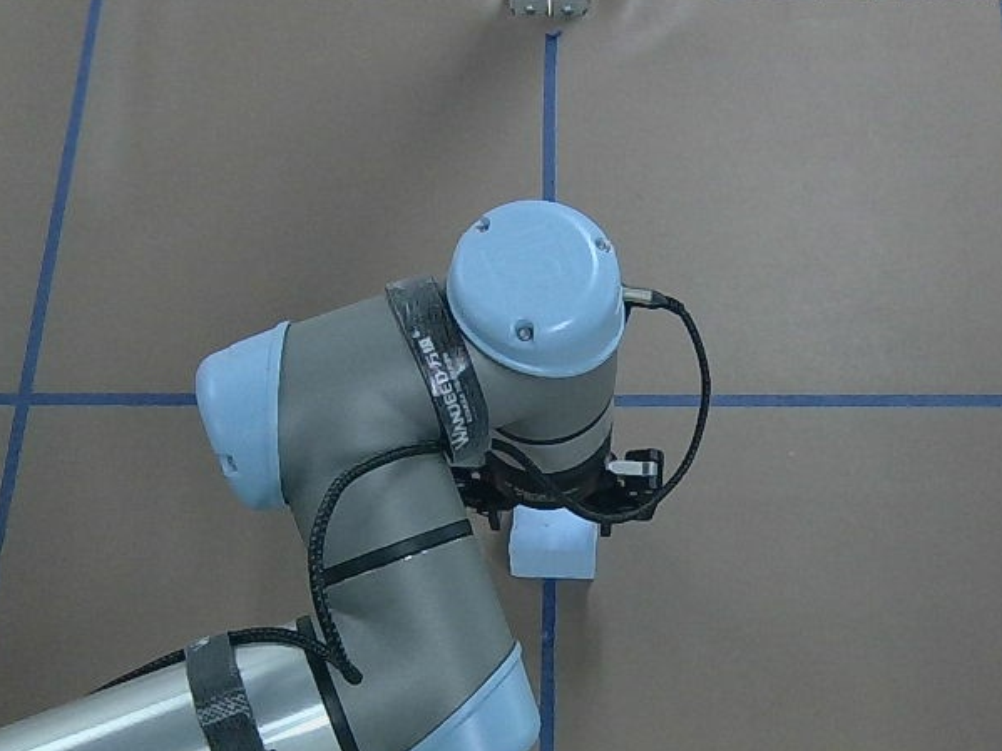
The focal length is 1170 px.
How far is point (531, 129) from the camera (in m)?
0.988
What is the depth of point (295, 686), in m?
0.499
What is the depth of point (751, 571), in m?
0.851
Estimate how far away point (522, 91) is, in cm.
100.0
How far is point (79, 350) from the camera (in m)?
0.908
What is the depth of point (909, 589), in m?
0.851
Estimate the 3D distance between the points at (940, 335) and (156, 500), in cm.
61.6
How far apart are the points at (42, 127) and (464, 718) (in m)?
0.750
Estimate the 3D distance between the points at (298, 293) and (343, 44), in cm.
25.2
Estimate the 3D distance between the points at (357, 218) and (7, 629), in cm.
41.5
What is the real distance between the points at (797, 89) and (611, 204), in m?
0.202
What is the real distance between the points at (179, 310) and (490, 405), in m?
0.499
